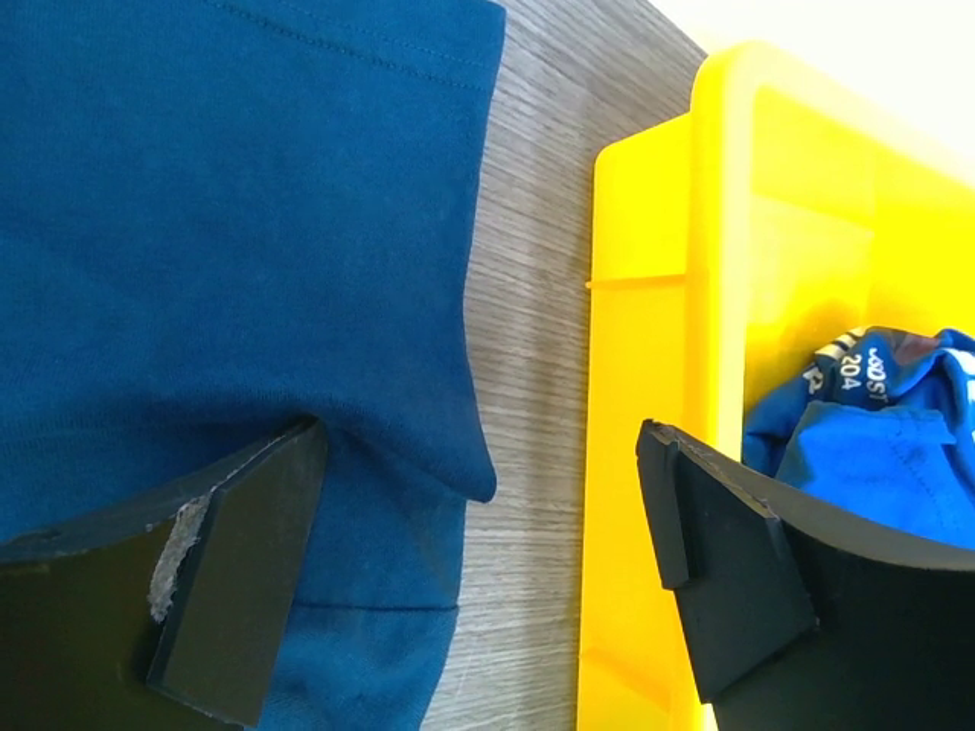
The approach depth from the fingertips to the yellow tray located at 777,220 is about 0.146 meters.
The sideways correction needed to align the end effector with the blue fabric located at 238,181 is 0.055 meters left.
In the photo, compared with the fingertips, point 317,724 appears lower.
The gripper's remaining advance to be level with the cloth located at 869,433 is 0.043 meters.
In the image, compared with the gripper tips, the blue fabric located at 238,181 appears higher.
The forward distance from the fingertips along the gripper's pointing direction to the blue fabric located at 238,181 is 0.037 meters.
